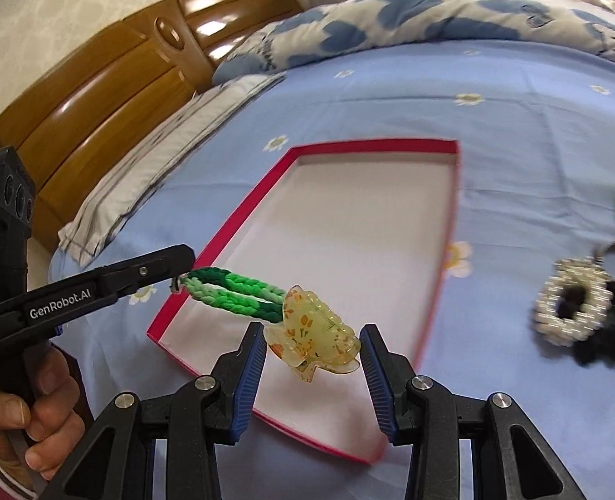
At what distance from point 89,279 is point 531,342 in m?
0.251

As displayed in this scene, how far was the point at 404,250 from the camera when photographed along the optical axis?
212 millimetres

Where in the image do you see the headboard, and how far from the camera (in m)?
[124,78], 0.716 m

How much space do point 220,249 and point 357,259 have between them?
14.2 centimetres

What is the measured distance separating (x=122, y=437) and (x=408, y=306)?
175 millimetres

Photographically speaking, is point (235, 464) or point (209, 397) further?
point (235, 464)

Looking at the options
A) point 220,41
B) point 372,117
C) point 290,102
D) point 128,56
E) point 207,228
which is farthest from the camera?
point 220,41

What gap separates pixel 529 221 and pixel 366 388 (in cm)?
18.7

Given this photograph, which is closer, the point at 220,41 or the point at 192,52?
the point at 192,52

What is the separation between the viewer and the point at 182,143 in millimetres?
597

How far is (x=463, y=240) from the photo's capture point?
0.646ft

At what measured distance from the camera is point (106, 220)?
0.486m

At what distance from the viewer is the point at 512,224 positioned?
18.6cm

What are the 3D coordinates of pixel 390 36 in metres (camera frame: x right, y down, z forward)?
(0.236, -0.620, 0.610)

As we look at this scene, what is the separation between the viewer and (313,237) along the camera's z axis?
26.0 cm

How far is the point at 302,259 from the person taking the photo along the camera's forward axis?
247 mm

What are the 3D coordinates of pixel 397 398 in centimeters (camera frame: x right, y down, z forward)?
(2.6, 4.3, 7.0)

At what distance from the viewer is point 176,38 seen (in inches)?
31.79
